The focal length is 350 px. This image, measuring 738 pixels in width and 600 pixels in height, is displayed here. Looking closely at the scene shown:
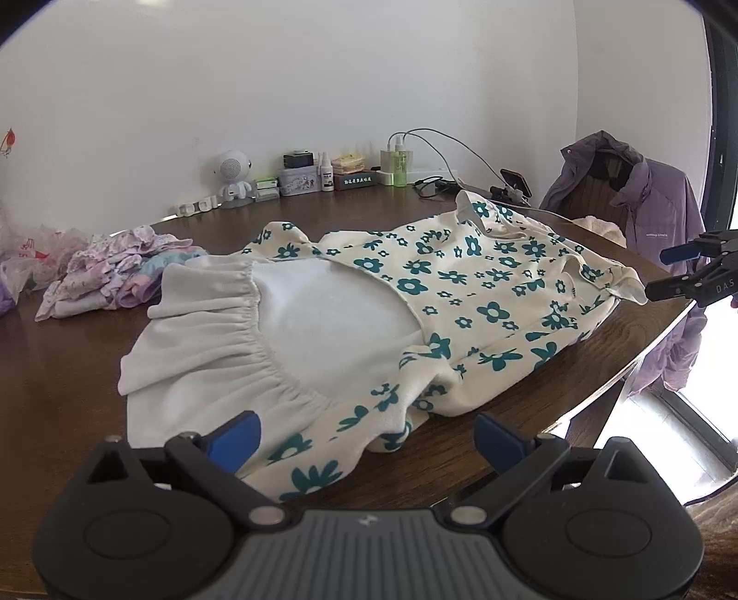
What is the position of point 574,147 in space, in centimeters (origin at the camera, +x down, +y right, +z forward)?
(-55.8, 60.7, 76.9)

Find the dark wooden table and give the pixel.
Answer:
[56, 369]

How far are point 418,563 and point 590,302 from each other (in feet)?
1.116

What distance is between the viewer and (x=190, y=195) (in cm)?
69.2

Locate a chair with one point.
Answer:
(646, 217)

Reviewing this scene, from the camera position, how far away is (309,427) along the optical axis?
7.63 inches

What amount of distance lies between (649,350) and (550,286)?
12.4 cm

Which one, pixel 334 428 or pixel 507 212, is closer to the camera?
pixel 334 428

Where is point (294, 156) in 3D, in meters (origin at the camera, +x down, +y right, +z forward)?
(-0.413, -0.172, 0.704)

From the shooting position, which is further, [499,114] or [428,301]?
[499,114]

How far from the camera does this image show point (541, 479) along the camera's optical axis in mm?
71

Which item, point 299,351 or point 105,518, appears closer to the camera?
point 105,518

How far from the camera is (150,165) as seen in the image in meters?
0.608

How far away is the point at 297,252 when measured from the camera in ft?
1.254

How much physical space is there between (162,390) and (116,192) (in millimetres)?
699

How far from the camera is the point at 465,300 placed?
11.51 inches

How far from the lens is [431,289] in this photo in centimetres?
31.7

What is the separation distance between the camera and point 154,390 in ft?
0.711

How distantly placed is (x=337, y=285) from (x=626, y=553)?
0.313 metres
